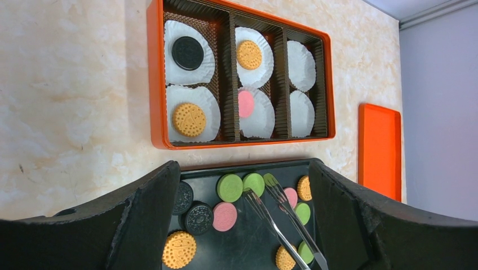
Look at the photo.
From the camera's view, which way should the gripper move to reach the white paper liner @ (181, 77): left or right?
left

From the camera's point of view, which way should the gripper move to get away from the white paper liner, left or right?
right

